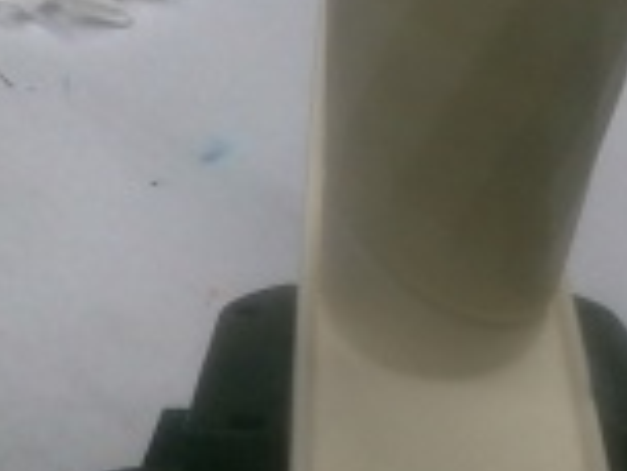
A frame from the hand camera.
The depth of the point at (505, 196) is 8.3 centimeters.
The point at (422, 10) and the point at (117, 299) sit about 18.5 centimeters from each other.
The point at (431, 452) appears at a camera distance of 8.0 centimeters.
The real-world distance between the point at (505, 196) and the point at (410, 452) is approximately 2.5 centimeters.
